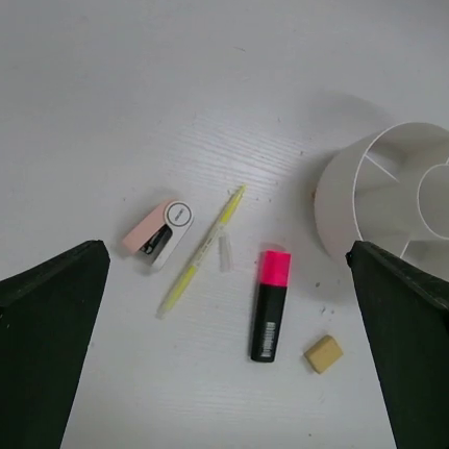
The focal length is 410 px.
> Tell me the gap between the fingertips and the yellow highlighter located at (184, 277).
The yellow highlighter located at (184, 277) is 23.7 cm away.
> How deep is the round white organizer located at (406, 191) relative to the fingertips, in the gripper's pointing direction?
About 13.4 cm.
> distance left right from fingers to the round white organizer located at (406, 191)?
13.8 cm to the right, roughly.
